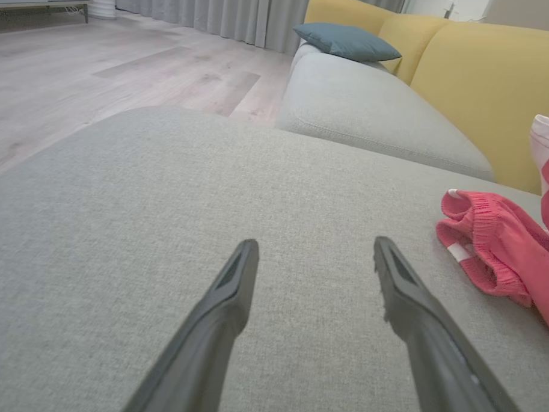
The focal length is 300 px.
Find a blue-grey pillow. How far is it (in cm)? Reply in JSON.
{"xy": [345, 41], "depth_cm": 154.2}
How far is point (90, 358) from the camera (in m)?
0.156
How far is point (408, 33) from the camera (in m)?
1.719
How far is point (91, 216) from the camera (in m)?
0.226
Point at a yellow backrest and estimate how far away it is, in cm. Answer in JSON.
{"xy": [499, 74], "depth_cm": 86.1}
